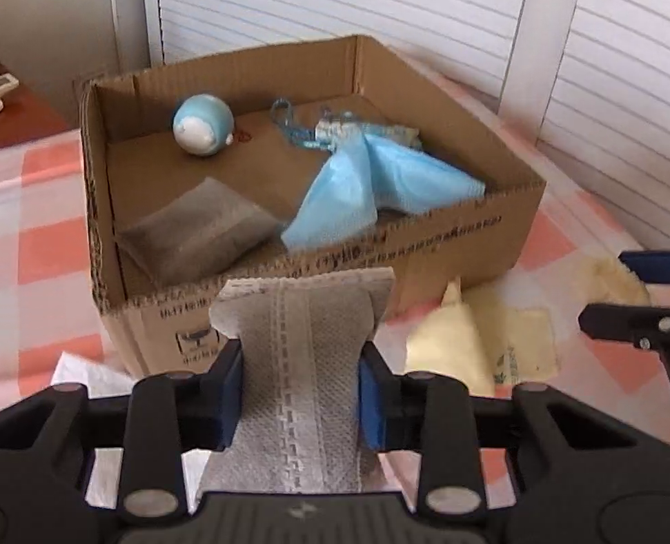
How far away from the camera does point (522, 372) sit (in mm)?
286

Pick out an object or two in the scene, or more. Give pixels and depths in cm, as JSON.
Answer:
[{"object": "blue-and-white round toy", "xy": [203, 124], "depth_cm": 35.6}, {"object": "grey fabric pouch", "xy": [304, 360], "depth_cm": 13.5}, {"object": "blue face mask", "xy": [361, 188], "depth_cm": 30.0}, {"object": "open cardboard box", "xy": [446, 243], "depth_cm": 27.2}]

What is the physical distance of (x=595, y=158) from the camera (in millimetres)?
461

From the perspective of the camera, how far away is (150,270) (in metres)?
0.291

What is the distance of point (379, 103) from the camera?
44.3 centimetres

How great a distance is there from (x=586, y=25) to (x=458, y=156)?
202 mm

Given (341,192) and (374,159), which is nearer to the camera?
(341,192)

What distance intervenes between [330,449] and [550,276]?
0.867ft

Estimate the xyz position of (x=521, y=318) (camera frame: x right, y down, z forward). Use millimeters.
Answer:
(118, 31, 313)

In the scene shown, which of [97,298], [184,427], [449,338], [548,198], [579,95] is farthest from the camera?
[579,95]

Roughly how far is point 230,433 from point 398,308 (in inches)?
7.87

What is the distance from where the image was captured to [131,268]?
0.978 feet

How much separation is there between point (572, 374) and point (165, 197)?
0.296m

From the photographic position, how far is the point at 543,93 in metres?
0.457

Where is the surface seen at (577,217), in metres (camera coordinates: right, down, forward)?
(0.198, -0.041, 0.385)

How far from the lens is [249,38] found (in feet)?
2.465

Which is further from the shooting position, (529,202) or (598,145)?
(598,145)

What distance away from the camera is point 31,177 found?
373 mm
